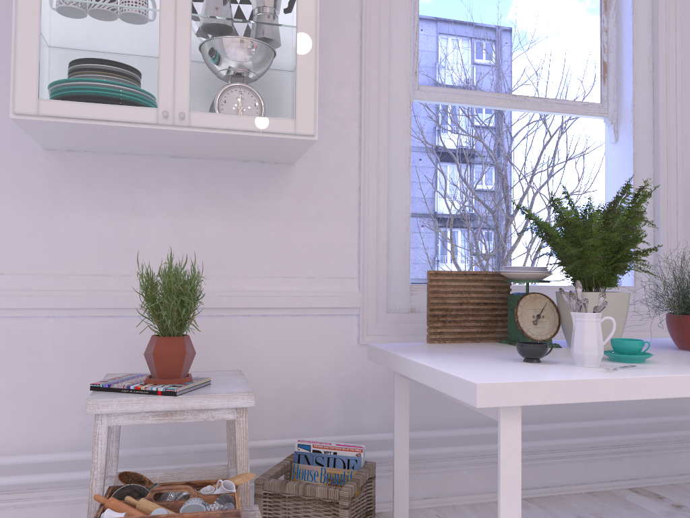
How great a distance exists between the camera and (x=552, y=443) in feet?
7.58

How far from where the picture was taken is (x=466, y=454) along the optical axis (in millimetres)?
2289

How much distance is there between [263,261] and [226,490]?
899 millimetres

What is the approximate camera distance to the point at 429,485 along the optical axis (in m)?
2.23

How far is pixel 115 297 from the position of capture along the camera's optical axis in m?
1.96

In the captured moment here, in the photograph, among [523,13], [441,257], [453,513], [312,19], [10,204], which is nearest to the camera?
[312,19]

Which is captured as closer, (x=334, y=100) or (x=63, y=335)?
(x=63, y=335)

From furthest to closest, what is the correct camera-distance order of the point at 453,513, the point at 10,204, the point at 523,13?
the point at 523,13 → the point at 453,513 → the point at 10,204

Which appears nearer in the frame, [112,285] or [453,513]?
[112,285]

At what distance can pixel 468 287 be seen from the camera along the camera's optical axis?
6.48 feet

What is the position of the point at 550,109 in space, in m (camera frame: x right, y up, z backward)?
(0.89, 0.65, -2.58)

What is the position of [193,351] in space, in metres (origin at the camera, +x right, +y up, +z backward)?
(-0.40, -0.25, -1.60)

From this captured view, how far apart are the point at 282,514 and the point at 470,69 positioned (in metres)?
1.86

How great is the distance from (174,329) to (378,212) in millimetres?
946

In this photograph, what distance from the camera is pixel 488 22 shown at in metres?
2.53

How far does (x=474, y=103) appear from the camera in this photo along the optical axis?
249 centimetres

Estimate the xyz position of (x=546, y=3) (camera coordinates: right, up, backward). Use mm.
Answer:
(882, 1117, -2610)

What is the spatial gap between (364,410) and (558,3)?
194 cm

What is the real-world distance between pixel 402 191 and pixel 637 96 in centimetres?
117

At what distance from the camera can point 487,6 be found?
8.31 ft

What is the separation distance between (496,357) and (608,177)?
5.00 ft

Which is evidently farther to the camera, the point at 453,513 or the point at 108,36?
the point at 453,513

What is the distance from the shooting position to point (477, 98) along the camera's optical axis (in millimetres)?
2492
